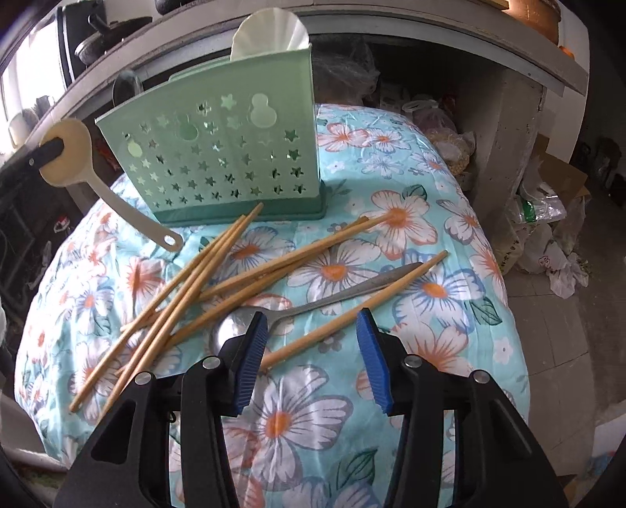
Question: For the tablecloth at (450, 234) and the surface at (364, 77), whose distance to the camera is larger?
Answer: the surface at (364, 77)

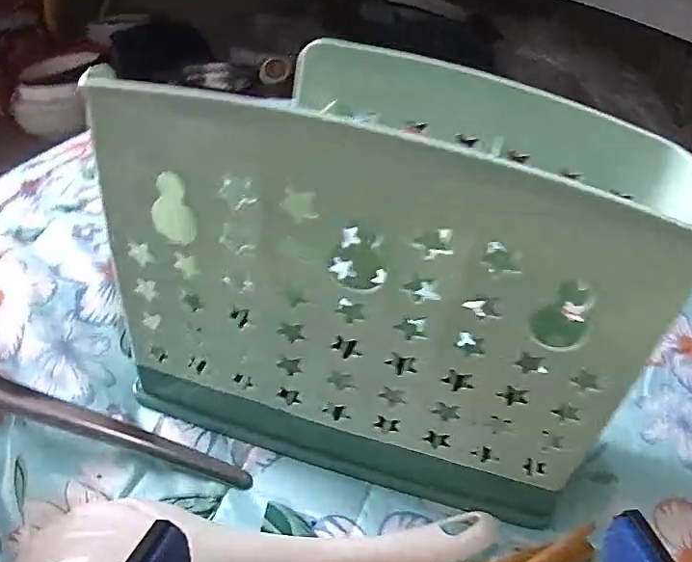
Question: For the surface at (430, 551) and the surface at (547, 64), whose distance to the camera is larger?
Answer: the surface at (547, 64)

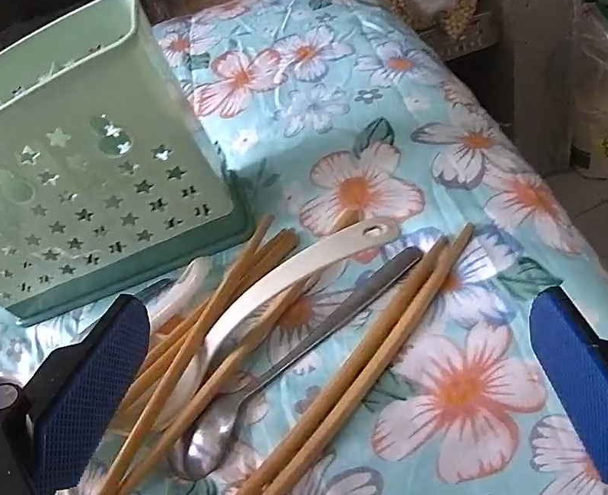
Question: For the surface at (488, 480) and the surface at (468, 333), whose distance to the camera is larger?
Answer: the surface at (468, 333)

